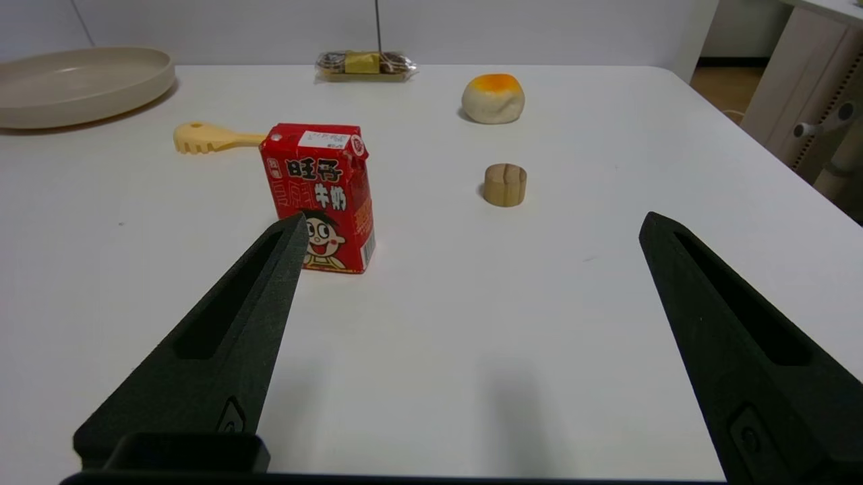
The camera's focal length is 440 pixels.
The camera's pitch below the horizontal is 38 degrees.
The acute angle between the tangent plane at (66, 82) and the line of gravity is 84 degrees.
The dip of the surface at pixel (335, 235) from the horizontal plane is 89 degrees.
